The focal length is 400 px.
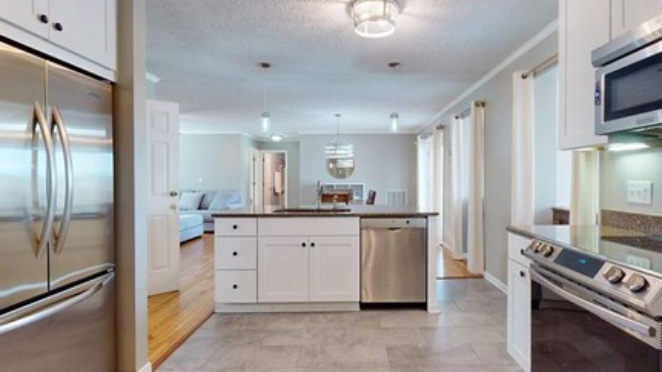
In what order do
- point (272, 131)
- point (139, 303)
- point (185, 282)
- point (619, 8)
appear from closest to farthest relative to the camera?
1. point (619, 8)
2. point (139, 303)
3. point (185, 282)
4. point (272, 131)

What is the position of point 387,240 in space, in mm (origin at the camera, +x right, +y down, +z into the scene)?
(530, 491, 3577)

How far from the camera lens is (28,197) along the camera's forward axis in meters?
1.70

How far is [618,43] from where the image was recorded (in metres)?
1.54

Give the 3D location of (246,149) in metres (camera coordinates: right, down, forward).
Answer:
(-2.08, -0.92, 10.29)

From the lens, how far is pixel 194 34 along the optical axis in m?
3.33

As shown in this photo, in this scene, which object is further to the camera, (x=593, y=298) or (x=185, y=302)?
(x=185, y=302)

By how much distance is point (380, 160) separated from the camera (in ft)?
32.4

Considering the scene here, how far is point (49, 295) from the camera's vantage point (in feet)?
6.03

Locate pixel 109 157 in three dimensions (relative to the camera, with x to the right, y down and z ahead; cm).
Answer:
(-117, -15, 224)

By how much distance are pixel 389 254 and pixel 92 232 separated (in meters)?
2.30

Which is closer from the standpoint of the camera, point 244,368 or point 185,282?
point 244,368

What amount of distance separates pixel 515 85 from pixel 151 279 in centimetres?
409

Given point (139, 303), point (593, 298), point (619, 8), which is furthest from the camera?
point (139, 303)

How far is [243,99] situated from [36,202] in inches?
175

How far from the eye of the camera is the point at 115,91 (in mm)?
2331

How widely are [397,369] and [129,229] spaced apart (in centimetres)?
179

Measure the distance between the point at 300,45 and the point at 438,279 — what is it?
303cm

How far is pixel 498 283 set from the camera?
4.17m

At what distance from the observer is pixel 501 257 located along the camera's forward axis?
13.4 ft

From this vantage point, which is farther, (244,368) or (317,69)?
(317,69)

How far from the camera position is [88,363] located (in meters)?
2.12

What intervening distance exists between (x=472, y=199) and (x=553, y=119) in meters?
1.58
